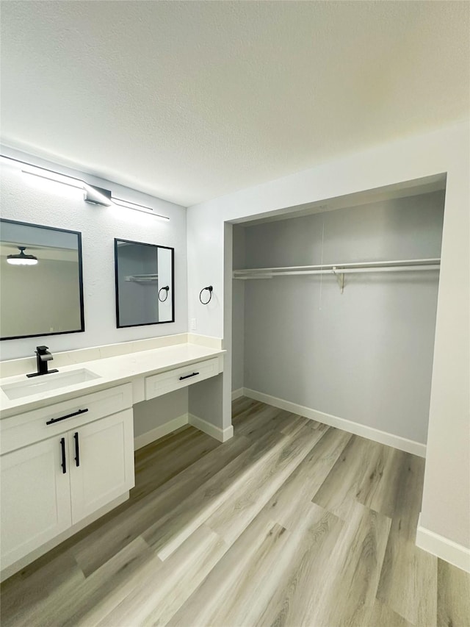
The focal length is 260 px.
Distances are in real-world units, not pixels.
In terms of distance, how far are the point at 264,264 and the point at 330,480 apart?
2.37 metres

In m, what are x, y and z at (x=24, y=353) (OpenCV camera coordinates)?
(-1.44, 0.27, 1.77)

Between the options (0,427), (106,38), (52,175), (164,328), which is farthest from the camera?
(164,328)

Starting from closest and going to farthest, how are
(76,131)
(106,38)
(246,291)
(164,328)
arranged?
(106,38)
(76,131)
(164,328)
(246,291)

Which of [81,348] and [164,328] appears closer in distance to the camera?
[81,348]

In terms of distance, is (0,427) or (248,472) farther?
(248,472)

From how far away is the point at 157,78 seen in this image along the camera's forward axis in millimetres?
1110

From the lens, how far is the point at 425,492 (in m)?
1.53

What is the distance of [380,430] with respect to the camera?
8.40ft

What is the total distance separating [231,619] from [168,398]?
1748mm

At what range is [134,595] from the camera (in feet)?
4.18

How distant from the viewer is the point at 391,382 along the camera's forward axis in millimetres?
2488

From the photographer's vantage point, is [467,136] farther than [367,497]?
No

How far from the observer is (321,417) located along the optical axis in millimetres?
2941

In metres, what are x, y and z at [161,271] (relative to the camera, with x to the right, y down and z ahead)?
(-0.74, -0.42, 2.60)

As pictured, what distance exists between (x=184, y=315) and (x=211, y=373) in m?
0.79

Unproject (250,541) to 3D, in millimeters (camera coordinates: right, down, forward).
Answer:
(95, 1372, 1556)

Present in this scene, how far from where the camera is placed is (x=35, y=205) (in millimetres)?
1789

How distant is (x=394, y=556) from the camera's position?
148cm

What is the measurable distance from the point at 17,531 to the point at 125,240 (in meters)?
2.02

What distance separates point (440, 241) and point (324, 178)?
1.22m

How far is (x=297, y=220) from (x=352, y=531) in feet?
9.28

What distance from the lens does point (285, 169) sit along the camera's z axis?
195 cm
